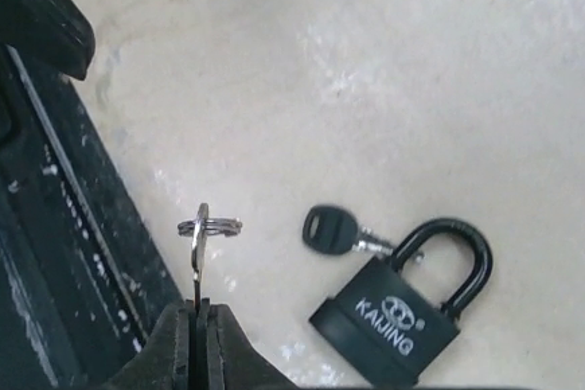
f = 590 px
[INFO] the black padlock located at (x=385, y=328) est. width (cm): 4.9
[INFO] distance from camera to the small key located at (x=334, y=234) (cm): 30.9
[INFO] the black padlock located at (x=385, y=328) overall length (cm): 8.7
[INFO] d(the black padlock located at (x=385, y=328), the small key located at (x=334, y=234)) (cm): 5.7
